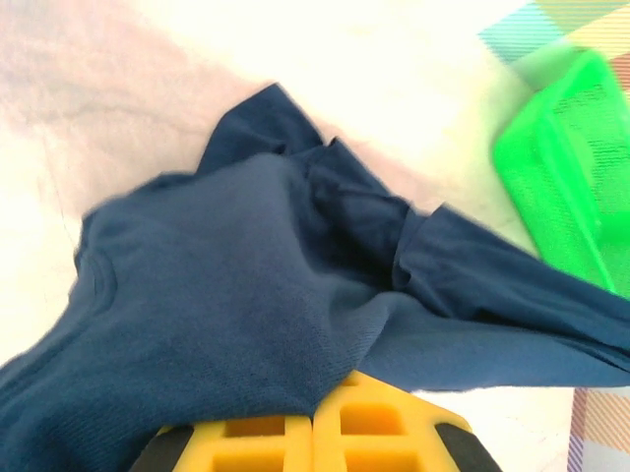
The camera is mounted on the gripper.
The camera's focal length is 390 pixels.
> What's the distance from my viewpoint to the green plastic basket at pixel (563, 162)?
69.4 centimetres.
